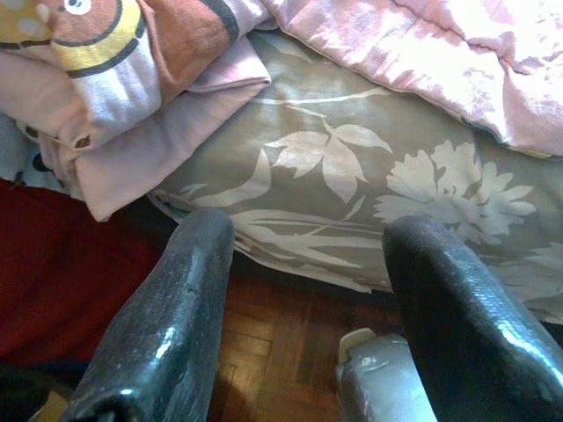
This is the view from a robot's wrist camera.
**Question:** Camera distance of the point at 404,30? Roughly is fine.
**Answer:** about 0.24 meters

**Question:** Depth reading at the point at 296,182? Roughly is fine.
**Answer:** about 0.27 meters

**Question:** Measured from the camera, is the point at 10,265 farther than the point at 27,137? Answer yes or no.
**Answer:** yes

